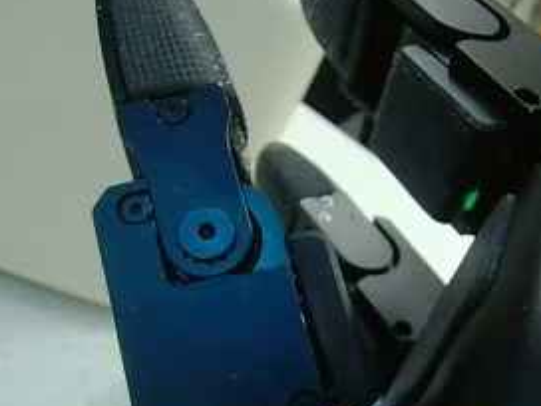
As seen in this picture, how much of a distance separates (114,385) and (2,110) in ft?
0.334

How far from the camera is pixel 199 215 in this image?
0.245 ft

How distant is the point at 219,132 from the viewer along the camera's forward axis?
0.077 metres

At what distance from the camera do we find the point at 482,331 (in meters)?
0.055

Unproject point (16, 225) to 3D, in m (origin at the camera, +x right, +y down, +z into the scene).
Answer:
(-0.094, 0.010, 0.241)

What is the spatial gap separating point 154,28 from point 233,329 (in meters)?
0.040

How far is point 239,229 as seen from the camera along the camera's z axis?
0.242 ft

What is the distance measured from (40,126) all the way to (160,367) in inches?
6.68

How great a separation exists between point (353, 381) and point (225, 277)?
0.020 m

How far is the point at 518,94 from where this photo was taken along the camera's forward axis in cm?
8.6

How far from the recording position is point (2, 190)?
23.4 cm

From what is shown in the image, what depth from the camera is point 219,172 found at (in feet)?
0.249

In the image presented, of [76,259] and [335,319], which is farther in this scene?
[76,259]

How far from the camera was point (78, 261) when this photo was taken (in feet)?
0.819

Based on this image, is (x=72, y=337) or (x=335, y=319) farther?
(x=72, y=337)

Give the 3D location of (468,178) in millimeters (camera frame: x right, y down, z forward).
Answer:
(30, -4, 88)

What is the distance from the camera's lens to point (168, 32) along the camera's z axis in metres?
0.084

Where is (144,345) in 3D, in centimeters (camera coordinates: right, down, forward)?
(-1.5, 1.7, 7.2)

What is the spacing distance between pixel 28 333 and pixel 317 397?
18.9 centimetres

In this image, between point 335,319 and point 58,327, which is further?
point 58,327

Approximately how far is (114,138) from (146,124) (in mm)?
152
